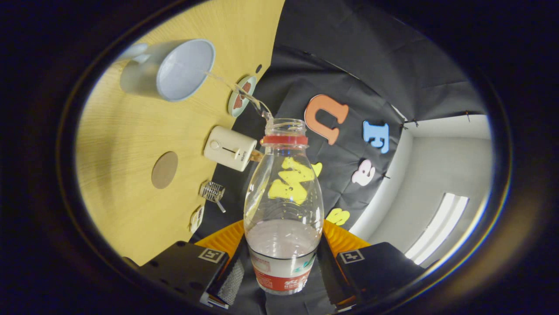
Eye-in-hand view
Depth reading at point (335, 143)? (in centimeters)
91.0 cm
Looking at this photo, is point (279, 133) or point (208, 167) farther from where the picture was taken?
Point (208, 167)
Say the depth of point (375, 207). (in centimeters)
128.2 cm
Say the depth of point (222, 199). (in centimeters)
80.1 cm
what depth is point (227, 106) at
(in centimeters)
44.6 cm
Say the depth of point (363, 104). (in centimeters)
85.5 cm
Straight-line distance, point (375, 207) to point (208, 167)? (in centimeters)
162.8 cm
